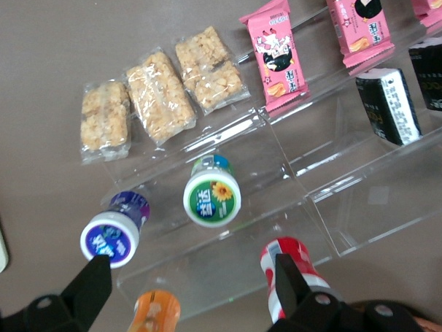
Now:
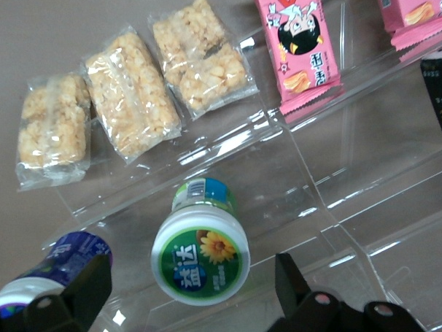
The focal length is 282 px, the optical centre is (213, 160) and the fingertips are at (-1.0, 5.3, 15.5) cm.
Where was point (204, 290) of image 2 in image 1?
[214, 217]
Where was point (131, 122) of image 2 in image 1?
[160, 117]
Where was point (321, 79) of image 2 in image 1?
[293, 88]
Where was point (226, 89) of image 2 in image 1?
[227, 94]
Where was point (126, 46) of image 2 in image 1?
[157, 62]
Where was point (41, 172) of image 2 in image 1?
[97, 151]
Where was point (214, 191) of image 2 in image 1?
[220, 162]
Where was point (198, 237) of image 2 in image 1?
[211, 185]
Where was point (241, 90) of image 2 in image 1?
[238, 94]
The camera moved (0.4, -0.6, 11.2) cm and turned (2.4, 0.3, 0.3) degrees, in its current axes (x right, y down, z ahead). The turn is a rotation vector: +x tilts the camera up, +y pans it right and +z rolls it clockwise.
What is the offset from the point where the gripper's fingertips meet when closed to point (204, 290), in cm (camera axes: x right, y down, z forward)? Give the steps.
In image 1: (214, 217)
Lens distortion: small
Corrected for the turn = (214, 217) rotated by (-2.4, -0.3, -0.3) degrees = (213, 229)
Parallax in y = 229 - 290 = -61 px
Pixels from centre = 229 - 160 = 69 px
Depth = (focal length × move down - pixels from centre × move ahead) / parallax = (282 × (-0.6) - 69 × 11.2) / (-61) = (-169.2 - 772.8) / (-61) = -942 / (-61) = 15.4 cm
Right of the camera = (x - centre x) × depth / focal length = (204 - 213) × 15.4 / 282 = -0.5 cm
Down from the camera = (y - centre y) × depth / focal length = (290 - 160) × 15.4 / 282 = 7.1 cm
Offset = (right, down, depth) - fingertips = (-0.5, 7.1, 15.4) - (-1.0, 5.3, 15.5) = (0.5, 1.8, -0.1) cm
Between the fingers? maybe
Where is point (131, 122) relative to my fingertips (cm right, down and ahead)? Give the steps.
In image 1: (160, 117)
Lens distortion: small
Corrected for the turn = (160, 117) rotated by (-2.4, -0.3, -0.3) degrees = (159, 129)
Parallax in x = 159 - 131 = 28 px
Pixels from centre = 159 - 213 = -54 px
Depth = (focal length × move right - pixels from centre × move ahead) / parallax = (282 × 0.4 - (-54) × 11.2) / 28 = (112.8 - (-604.8)) / 28 = 717.6 / 28 = 25.6 cm
Right of the camera = (x - centre x) × depth / focal length = (131 - 213) × 25.6 / 282 = -7.4 cm
Down from the camera = (y - centre y) × depth / focal length = (122 - 160) × 25.6 / 282 = -3.4 cm
Offset = (right, down, depth) - fingertips = (-7.4, -3.4, 25.6) - (-1.0, 5.3, 15.5) = (-6.4, -8.7, 10.1) cm
Between the fingers? no
